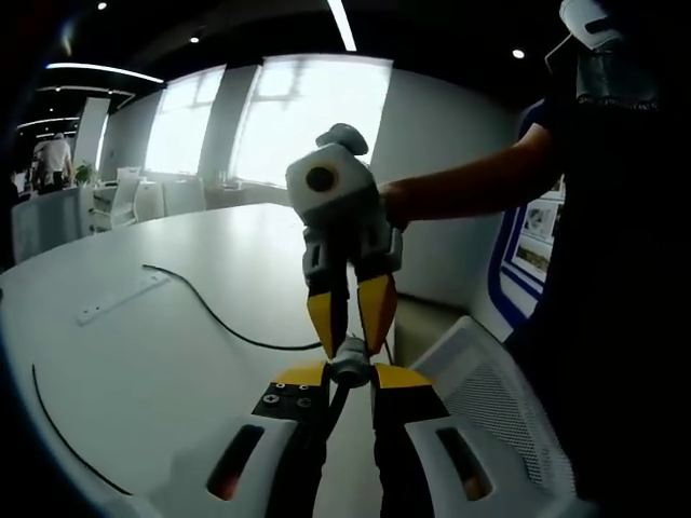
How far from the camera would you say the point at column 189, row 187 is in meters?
Approx. 1.50 m
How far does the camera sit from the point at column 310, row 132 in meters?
Approx. 2.35 m
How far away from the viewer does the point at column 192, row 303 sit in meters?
Approx. 0.41 m
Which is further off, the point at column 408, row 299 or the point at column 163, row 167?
The point at column 163, row 167
